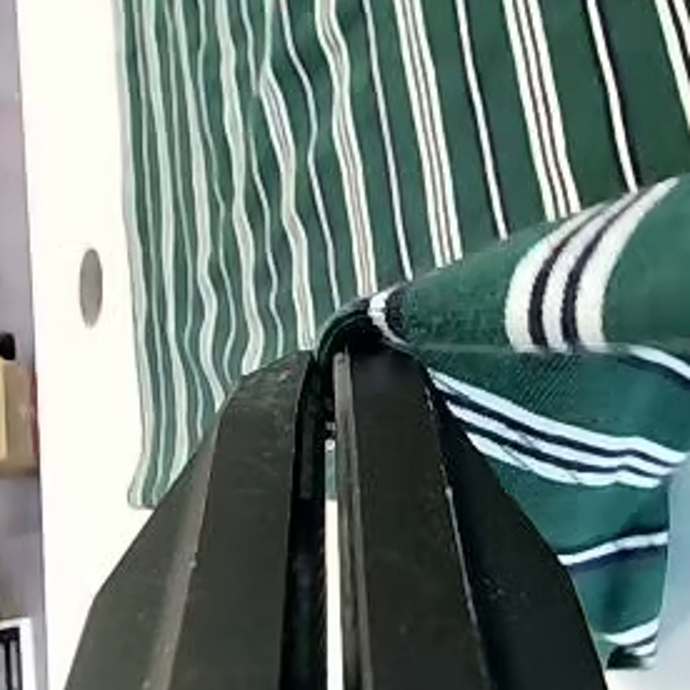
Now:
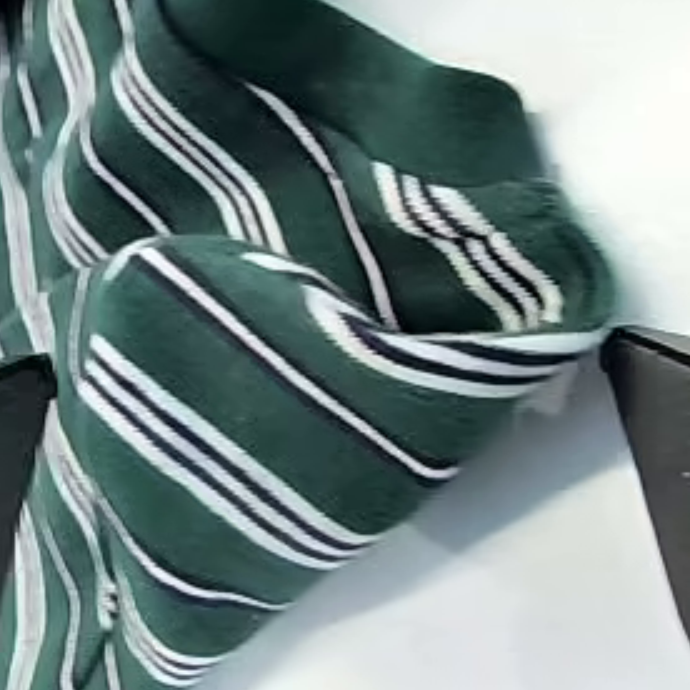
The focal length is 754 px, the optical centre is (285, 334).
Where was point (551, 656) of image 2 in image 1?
out of view
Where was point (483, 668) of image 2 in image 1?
out of view
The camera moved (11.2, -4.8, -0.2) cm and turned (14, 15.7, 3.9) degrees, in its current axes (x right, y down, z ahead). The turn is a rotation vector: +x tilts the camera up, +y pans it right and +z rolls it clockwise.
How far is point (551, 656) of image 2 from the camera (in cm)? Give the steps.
In image 1: out of view, so can't triangulate
Depth by eye ≈ 11.1 cm
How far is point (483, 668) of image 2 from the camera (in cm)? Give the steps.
In image 1: out of view, so can't triangulate
Depth by eye ≈ 11.7 cm
